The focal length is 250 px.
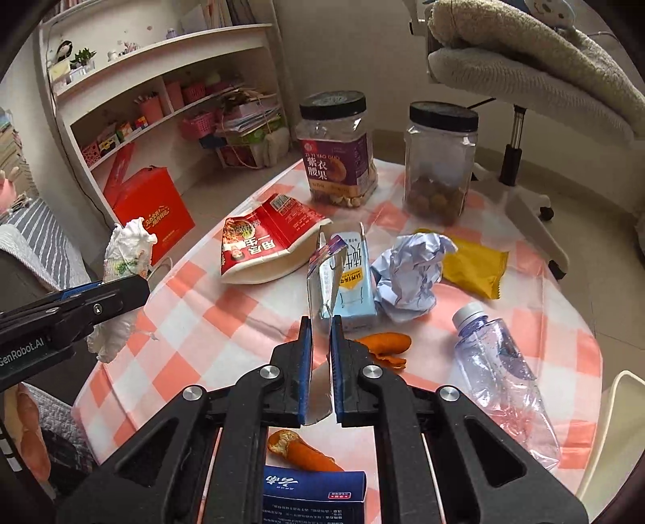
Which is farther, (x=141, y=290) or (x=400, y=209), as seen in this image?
(x=400, y=209)

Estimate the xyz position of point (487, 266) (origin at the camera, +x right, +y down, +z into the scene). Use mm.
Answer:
(196, 3, 249)

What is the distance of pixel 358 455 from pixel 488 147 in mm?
1227

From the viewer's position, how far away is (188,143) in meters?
1.114

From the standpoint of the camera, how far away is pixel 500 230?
11.68 inches

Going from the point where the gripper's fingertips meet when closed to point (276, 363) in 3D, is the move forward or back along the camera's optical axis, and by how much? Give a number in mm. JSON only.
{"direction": "back", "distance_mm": 43}

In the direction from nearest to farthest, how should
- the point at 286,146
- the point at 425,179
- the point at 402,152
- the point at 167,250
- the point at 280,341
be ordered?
the point at 280,341 → the point at 425,179 → the point at 167,250 → the point at 402,152 → the point at 286,146

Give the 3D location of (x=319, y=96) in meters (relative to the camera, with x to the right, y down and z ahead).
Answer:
(-0.004, -0.247, 0.307)

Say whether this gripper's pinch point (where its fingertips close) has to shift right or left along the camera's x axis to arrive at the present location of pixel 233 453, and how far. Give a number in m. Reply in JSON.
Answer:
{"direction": "left", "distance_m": 0.022}

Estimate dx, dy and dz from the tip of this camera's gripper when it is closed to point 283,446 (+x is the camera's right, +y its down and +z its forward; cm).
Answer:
(-3.4, 11.9, 3.9)

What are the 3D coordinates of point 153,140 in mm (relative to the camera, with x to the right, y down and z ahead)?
(-848, -621, 919)

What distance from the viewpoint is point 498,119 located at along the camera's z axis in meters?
0.740

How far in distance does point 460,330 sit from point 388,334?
0.067 m

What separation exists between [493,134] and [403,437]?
122.8cm

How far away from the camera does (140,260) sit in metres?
0.116

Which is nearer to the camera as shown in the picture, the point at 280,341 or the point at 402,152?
the point at 280,341

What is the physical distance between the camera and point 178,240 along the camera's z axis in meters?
0.876

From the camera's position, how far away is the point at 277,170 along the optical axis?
44.36 inches

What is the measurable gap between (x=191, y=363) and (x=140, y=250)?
179mm

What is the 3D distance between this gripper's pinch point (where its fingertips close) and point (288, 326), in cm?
13.5

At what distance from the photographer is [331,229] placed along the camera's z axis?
11.60 inches

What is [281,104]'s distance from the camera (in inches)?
43.00

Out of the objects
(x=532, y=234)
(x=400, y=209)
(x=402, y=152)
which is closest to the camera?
(x=400, y=209)

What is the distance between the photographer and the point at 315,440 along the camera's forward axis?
0.575ft

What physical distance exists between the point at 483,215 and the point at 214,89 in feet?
4.191

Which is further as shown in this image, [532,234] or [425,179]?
[532,234]

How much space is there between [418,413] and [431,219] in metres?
0.315
